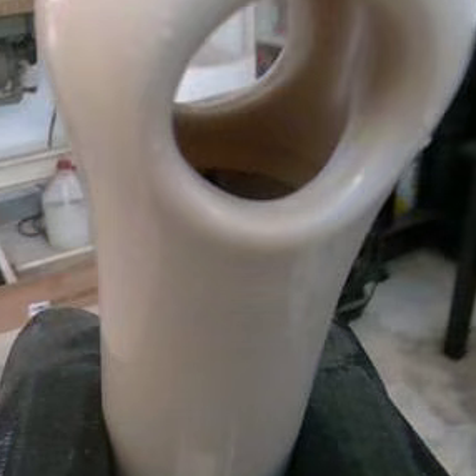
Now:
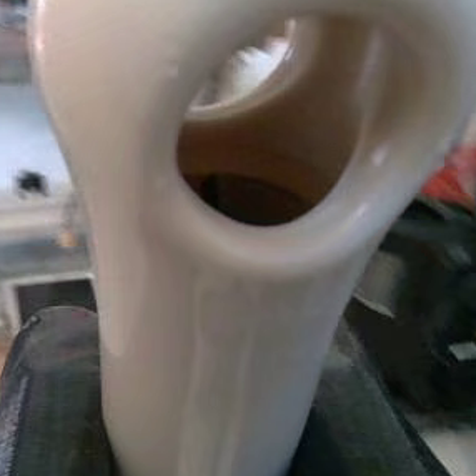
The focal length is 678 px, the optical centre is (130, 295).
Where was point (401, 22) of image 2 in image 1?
on the gripper
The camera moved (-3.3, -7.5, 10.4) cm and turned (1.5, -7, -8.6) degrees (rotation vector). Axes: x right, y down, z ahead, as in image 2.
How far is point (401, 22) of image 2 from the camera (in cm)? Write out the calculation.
Match in image 1: it moves with the camera, so can't triangulate
Estimated depth ≈ 5.5 cm
